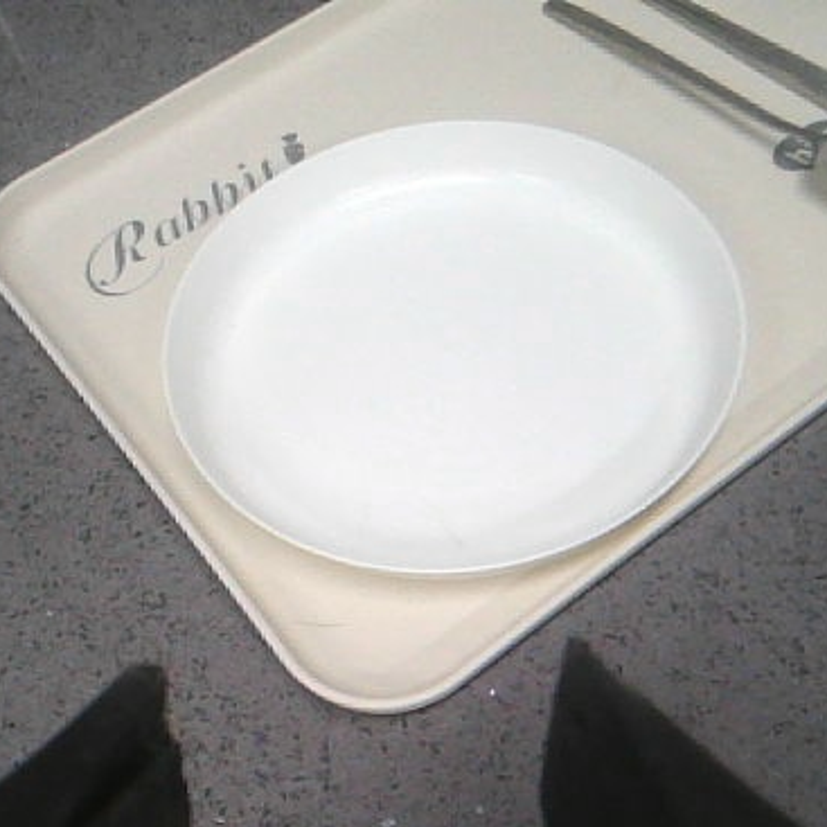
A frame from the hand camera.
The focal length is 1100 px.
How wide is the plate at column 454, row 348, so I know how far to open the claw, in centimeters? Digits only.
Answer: 18.1
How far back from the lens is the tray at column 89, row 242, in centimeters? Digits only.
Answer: 41.6
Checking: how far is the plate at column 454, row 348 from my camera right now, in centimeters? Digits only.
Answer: 36.4
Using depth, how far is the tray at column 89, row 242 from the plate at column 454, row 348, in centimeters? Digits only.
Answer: 15.0
